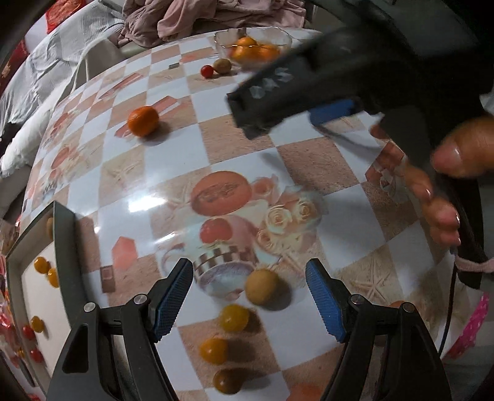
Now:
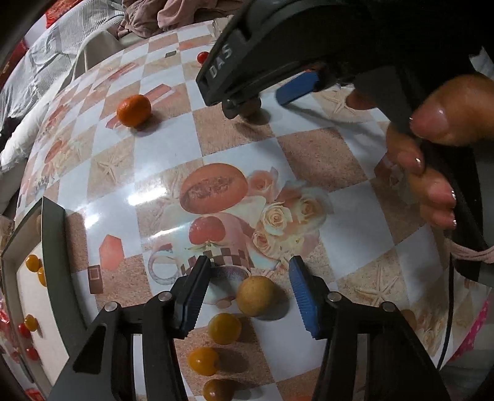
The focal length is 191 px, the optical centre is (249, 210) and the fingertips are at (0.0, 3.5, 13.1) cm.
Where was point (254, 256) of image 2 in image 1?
[259, 252]
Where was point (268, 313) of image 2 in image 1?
[273, 304]
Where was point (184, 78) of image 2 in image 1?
[189, 91]
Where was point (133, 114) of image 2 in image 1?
[143, 125]
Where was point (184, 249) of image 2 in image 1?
[195, 248]
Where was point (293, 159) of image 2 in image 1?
[291, 167]
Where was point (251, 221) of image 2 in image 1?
[256, 222]
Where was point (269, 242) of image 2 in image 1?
[272, 239]
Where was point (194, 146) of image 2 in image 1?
[201, 155]
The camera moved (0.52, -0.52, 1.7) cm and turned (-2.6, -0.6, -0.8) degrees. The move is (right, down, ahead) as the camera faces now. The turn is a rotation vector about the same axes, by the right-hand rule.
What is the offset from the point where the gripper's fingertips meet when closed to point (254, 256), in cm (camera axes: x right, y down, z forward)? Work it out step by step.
Same point in image 1: (259, 252)
Lens distortion: small
Without the rotation = (259, 252) rotated by (2.6, 0.6, 0.8) degrees = (260, 243)
Shift in y = 243 - 256 = -13 px
Pixels from centre = 243 - 210 = 33 px
Depth = (focal length · move down - pixels from centre · move ahead) / shift = (191 · (-0.52) - 33 · 1.7) / (-13) = (-99.32 - 56.1) / (-13) = -155.42 / (-13) = 12.0 cm
Right of the camera = (x - centre x) · depth / focal length = (254 - 249) · 12.0 / 191 = 0.3 cm
Down from the camera = (y - centre y) · depth / focal length = (256 - 210) · 12.0 / 191 = 2.9 cm
Offset = (right, down, depth) - fingertips = (0.3, 2.9, 12.0) - (0.0, 3.5, 13.1) = (0.3, -0.6, -1.1) cm
Between the fingers? yes
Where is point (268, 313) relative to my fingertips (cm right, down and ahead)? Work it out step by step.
Same point in image 1: (273, 304)
Lens distortion: too large to triangulate
Estimated depth ≈ 11.5 cm
Right of the camera ≈ 1.3 cm
Down from the camera ≈ 7.0 cm
Offset = (right, down, depth) - fingertips = (1.3, 7.0, 11.5) - (0.0, 3.5, 13.1) = (1.3, 3.5, -1.6) cm
Between the fingers? no
